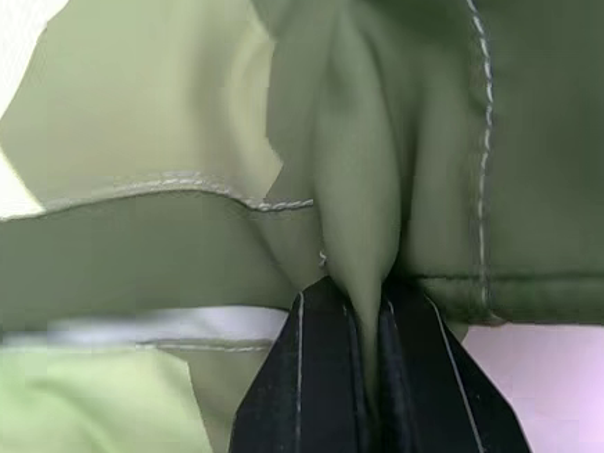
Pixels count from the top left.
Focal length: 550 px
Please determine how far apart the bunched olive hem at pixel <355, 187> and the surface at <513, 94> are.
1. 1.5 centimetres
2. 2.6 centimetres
2.
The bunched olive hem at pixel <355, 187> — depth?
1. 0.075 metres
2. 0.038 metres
1.
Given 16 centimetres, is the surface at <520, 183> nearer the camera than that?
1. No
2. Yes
2.
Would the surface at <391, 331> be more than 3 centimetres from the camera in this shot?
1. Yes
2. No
1.
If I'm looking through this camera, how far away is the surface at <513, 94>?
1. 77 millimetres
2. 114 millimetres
1.
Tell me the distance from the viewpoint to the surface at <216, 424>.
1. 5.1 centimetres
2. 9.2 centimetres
2.
